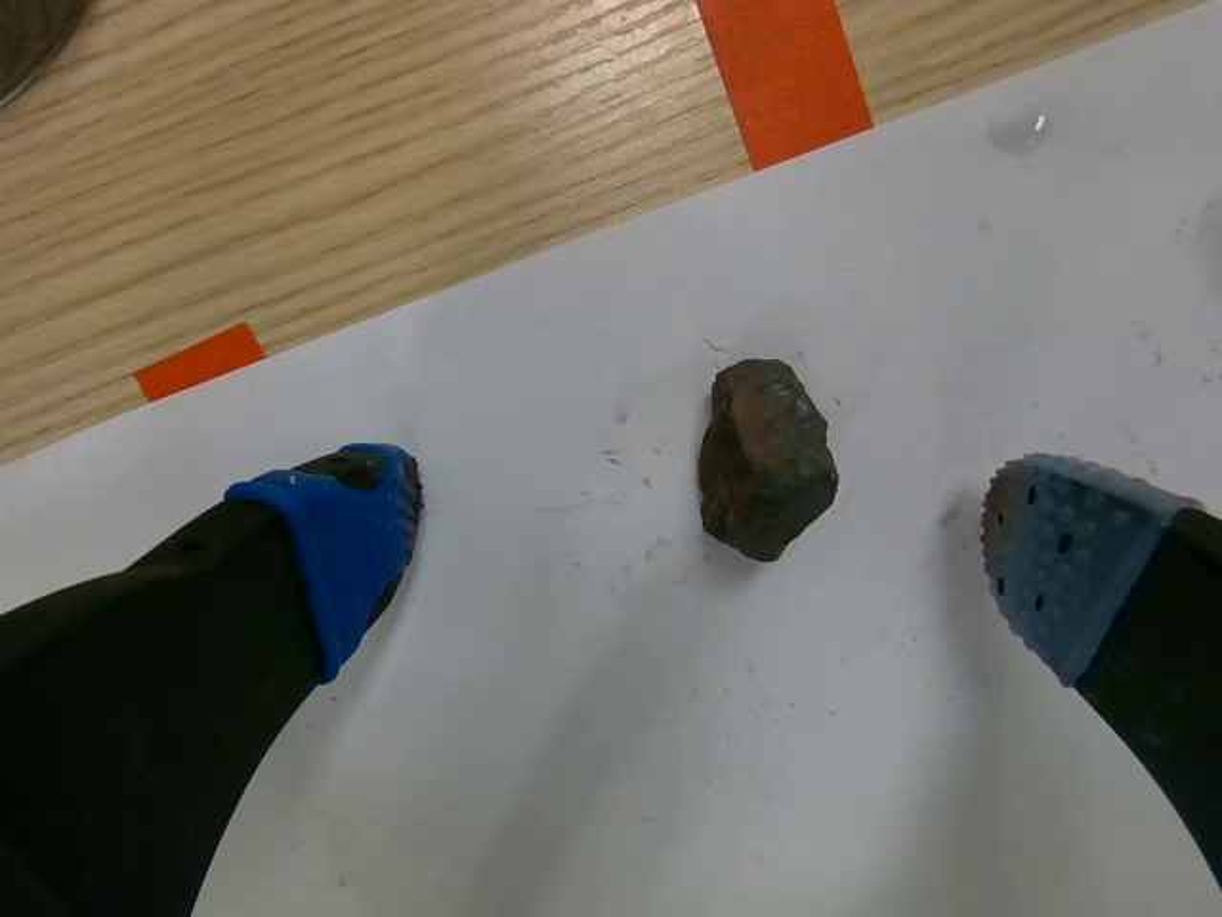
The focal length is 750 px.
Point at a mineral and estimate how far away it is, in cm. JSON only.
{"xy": [764, 461], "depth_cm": 10.2}
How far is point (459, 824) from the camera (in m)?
0.126
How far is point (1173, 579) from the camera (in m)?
0.076
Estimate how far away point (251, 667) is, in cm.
8.1
